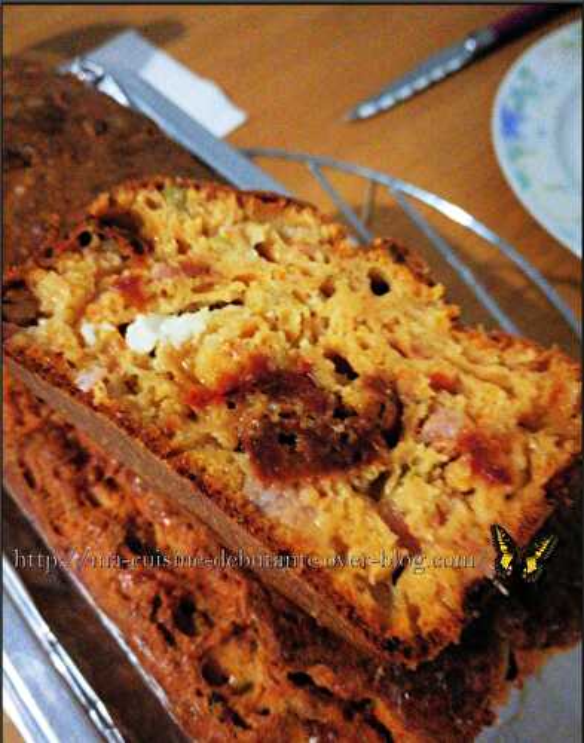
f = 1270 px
The metal rack wire @ <424, 225> lies at roughly 428 mm from the camera.
